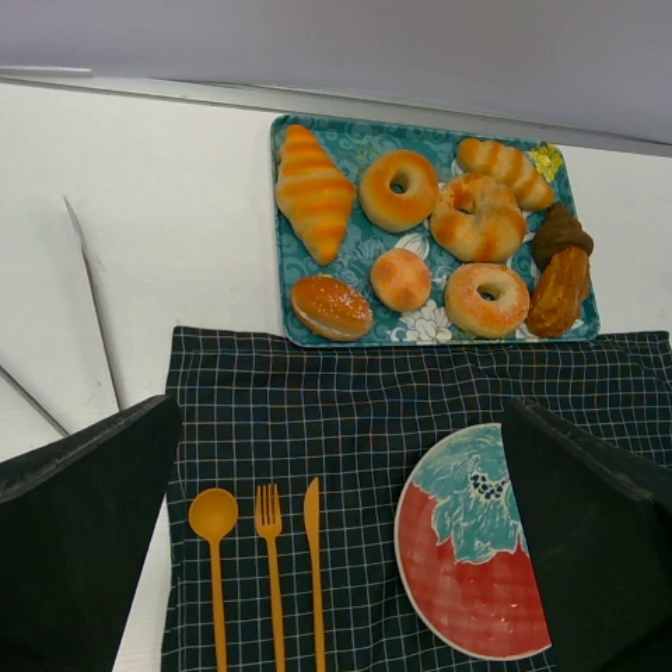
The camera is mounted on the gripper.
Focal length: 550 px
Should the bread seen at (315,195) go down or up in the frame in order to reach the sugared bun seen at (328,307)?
down
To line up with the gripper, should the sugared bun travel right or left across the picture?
right
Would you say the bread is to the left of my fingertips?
yes
